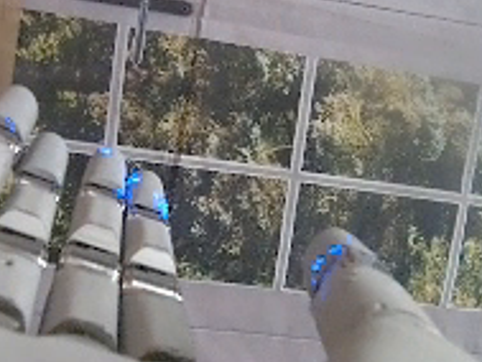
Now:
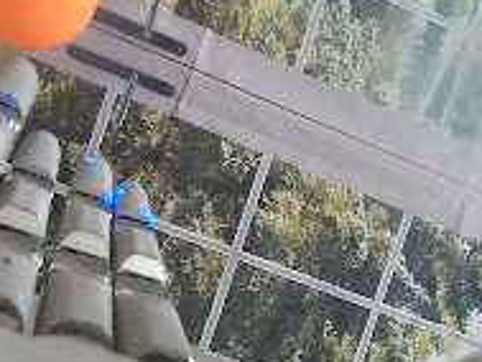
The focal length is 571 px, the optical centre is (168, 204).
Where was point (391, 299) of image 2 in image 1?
[480, 187]
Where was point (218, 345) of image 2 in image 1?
[294, 279]
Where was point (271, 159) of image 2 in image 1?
[317, 60]
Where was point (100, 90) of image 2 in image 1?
[110, 27]
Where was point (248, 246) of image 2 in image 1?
[308, 164]
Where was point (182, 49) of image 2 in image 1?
out of view
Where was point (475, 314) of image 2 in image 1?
out of view
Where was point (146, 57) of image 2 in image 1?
out of view
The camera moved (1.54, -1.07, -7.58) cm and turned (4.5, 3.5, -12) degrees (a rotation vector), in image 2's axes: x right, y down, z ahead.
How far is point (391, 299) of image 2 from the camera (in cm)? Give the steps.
Match in image 1: (480, 187)
Lens distortion: small, but non-square pixels can throw off triangulation
Depth ≈ 74.1 cm
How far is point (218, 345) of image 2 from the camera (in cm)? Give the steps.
Match in image 1: (294, 279)
Lens distortion: small, but non-square pixels can throw off triangulation
Depth ≈ 71.1 cm
